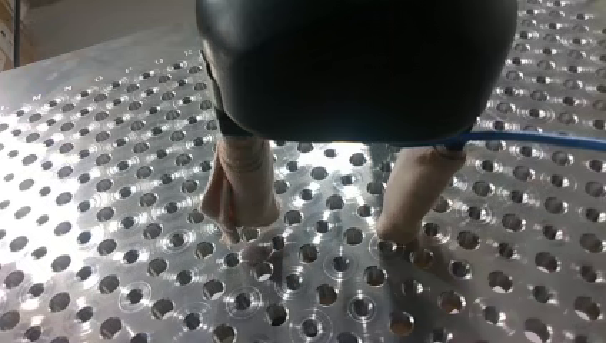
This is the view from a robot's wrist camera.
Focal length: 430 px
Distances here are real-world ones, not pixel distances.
(1) Checking: how far is the spot at pixel (215, 203) from the spot at pixel (42, 299)?
Solution: 9.2cm.
(2) I need to know if the spot at pixel (215, 203) is closer than 6cm to the camera. Answer yes or no.
Solution: No.
(3) Need depth of the spot at pixel (62, 137) from the camera.
Solution: 24.7cm.
(4) From the camera's point of view, is the spot at pixel (22, 149) more than 11cm away? Answer yes or no.
Solution: Yes.
(5) How far away does the spot at pixel (166, 105) sit from the point where this was shot?
Solution: 25.7cm.
(6) Camera distance of the spot at pixel (516, 235)?
Solution: 17.0cm.
(7) Of the spot at pixel (42, 299) and the spot at pixel (16, 90), which sits deeper in the scene?
Solution: The spot at pixel (16, 90).
